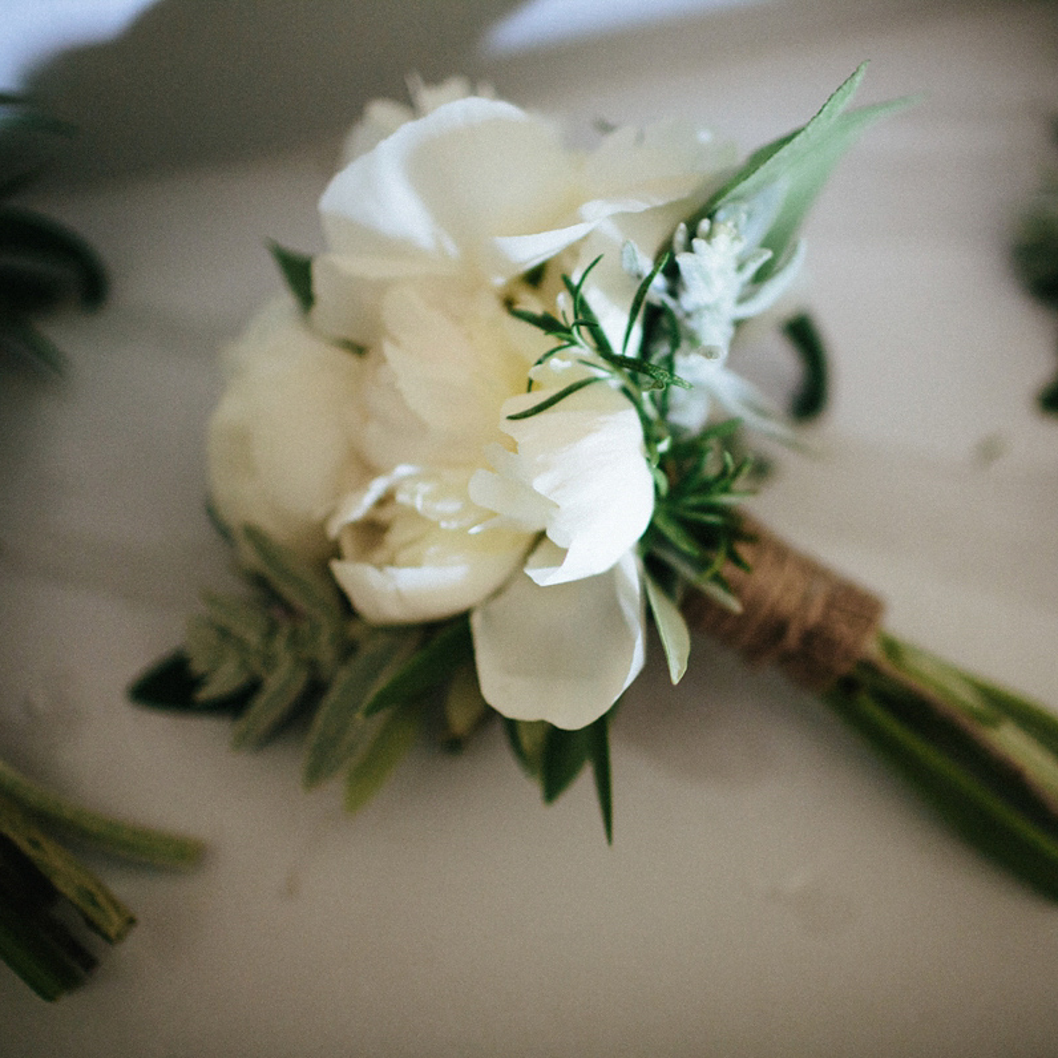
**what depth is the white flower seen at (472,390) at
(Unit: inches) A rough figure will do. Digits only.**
5

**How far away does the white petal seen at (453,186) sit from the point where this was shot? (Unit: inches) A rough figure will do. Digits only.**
5

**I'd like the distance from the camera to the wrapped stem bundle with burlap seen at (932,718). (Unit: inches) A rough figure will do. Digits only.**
7

